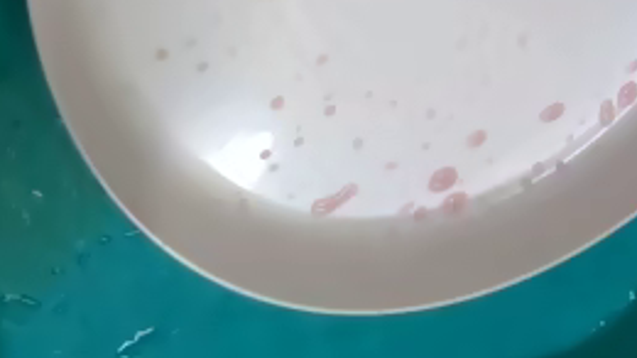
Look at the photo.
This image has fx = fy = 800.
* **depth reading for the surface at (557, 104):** 213 mm
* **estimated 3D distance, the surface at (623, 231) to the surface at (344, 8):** 133 mm
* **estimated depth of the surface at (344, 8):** 174 mm
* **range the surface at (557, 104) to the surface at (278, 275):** 85 mm
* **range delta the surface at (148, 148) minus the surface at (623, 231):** -91 mm
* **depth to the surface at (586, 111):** 217 mm
